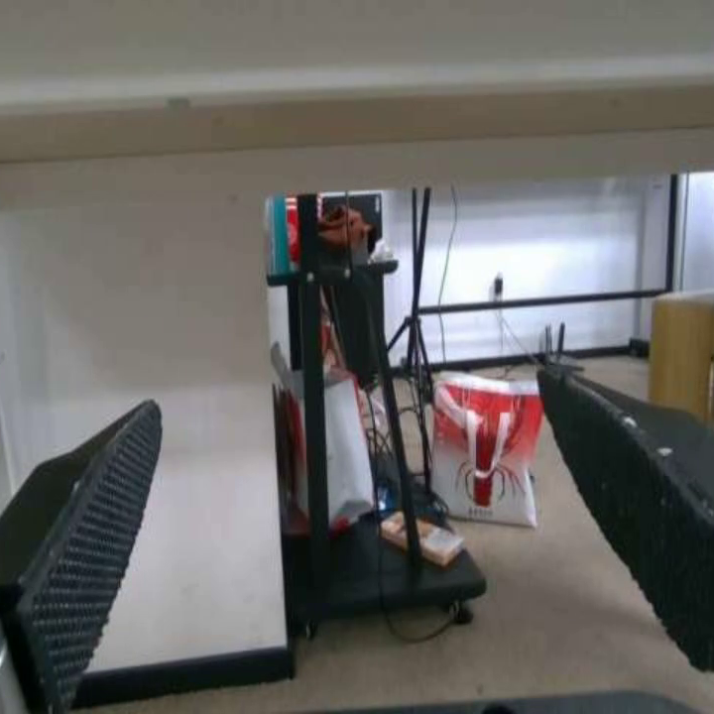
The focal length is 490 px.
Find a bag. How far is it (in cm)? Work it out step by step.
Location: (486, 424)
Endpoints: (433, 446), (533, 452)
Span in pixels = √((533 - 433)² + (452 - 446)²) = 100 px
True span ≈ 26.4 cm
Distance from the camera = focal length × true span / span in pixels = 490 × 26.4 / 100 = 129.4 cm
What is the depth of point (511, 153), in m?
0.708
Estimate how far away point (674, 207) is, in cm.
281.8
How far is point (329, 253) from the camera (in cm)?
96.9
